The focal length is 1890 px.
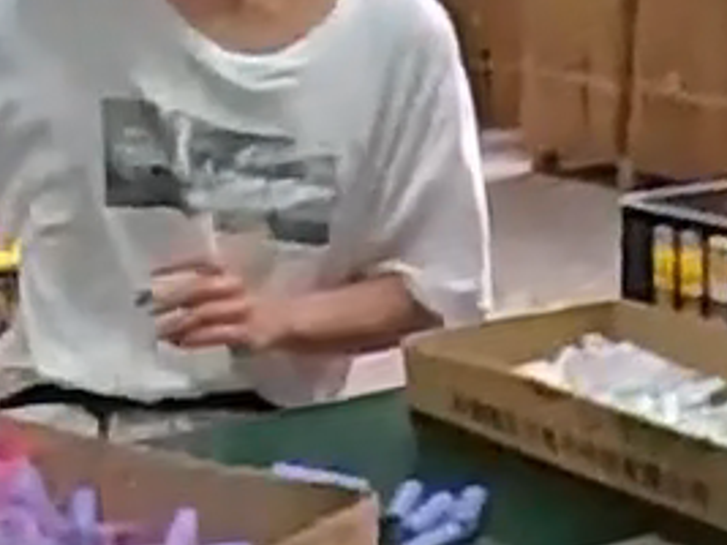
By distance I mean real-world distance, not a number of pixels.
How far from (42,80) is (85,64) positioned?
0.038 metres

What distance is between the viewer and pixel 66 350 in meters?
1.572

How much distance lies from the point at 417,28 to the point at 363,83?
2.59 inches

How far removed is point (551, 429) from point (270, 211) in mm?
379

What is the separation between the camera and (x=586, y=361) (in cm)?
145.7

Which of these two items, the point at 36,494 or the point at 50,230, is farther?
the point at 50,230

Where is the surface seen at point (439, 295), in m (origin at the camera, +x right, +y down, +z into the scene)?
(0.067, 0.021, 1.684)

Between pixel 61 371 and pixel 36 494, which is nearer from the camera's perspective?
pixel 36 494

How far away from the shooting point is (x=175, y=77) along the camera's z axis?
1.530 m

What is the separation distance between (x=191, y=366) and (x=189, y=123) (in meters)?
0.203

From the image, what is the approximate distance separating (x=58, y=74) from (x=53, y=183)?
9.1cm

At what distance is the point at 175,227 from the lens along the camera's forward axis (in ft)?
5.113

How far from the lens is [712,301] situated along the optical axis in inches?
59.77

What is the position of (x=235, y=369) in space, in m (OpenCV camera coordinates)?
(-0.110, 0.083, 1.624)

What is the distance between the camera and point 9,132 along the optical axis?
5.100ft

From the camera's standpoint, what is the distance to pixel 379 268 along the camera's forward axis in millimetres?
1660

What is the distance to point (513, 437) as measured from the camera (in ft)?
4.368

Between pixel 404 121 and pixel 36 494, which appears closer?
pixel 36 494

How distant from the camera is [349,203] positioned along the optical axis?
1.624 meters

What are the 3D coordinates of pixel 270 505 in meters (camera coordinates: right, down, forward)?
(-0.059, 0.148, 1.202)

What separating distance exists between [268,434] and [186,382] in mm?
165
